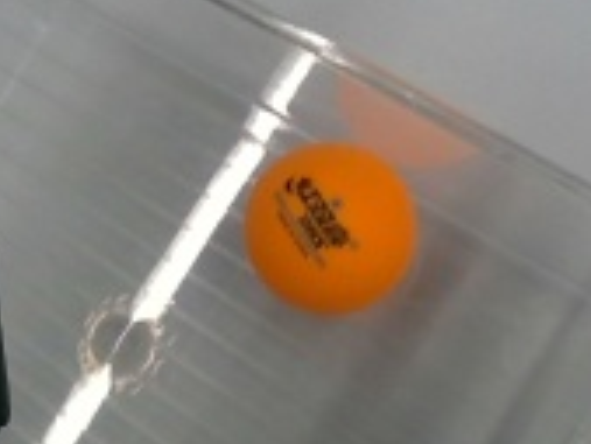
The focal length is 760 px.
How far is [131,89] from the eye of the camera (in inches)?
8.76

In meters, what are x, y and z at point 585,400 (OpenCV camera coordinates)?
(0.071, 0.044, 0.185)

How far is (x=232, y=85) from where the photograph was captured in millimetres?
216

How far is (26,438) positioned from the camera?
213 mm

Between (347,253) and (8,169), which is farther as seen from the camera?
(8,169)

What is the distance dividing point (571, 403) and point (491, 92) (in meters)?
0.08

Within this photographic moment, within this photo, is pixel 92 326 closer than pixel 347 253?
No

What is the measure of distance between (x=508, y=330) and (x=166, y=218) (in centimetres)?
9.8

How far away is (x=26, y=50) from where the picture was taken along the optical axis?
232 millimetres

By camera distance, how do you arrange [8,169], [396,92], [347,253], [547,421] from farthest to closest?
[8,169] > [396,92] > [547,421] > [347,253]

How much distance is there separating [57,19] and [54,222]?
0.06 m

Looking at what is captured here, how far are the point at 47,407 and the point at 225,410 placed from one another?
2.06 inches

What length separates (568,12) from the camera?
7.85 inches

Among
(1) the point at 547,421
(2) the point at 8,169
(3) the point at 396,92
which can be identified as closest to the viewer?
(1) the point at 547,421

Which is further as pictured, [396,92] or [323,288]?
[396,92]

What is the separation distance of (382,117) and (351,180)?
0.151 feet

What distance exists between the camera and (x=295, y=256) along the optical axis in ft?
0.54

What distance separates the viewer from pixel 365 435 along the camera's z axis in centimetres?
19.4

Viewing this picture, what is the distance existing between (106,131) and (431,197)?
96 mm

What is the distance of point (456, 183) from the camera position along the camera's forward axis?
19.9 cm

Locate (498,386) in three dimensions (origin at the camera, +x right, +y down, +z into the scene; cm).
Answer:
(5.1, 4.1, 18.9)

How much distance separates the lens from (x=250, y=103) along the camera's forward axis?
0.21 metres

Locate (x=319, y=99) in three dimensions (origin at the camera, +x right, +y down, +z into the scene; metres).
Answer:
(0.007, -0.034, 0.210)
